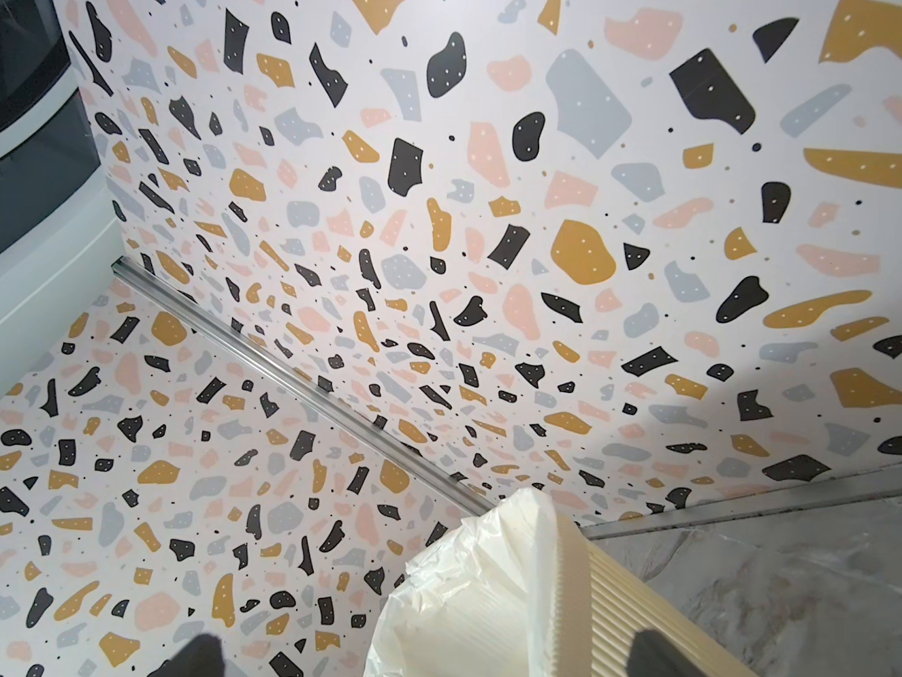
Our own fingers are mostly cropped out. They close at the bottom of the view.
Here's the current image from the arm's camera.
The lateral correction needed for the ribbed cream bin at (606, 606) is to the right.
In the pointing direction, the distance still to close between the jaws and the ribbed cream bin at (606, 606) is 3.7 inches.
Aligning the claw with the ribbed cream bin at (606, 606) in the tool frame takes 3.4 inches to the right and 3.8 inches down.
